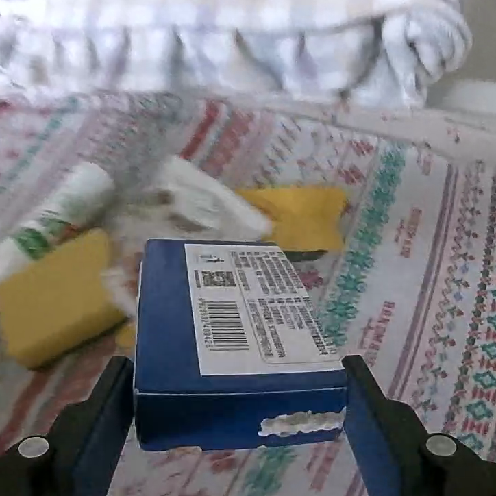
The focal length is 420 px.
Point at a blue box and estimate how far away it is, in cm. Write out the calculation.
Pixel: (233, 351)
Opposite edges: (136, 344), (329, 344)
Size in pixels = 329 - 136 = 193 px
Real size ≈ 5.2 cm
Distance = focal length × real size / size in pixels = 420 × 5.2 / 193 = 11.3 cm
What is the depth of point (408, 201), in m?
0.260
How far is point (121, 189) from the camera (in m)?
0.310
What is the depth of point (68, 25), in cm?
31.5
